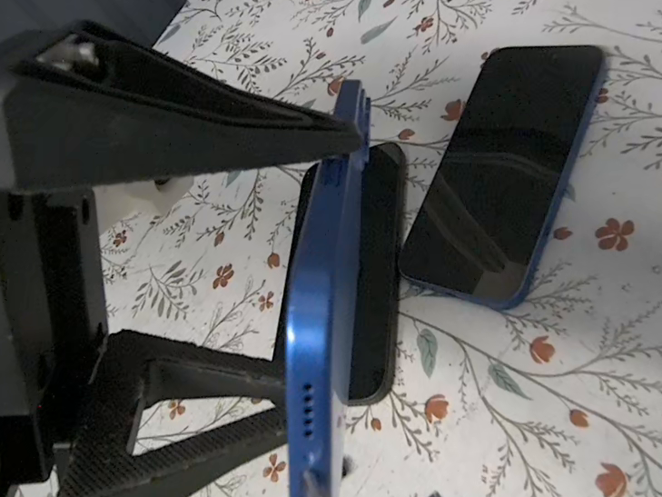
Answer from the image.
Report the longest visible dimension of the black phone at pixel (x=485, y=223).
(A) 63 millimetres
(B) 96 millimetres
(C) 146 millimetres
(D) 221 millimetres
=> (C)
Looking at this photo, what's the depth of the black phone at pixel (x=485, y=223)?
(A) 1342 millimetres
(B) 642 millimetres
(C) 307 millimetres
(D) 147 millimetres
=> (C)
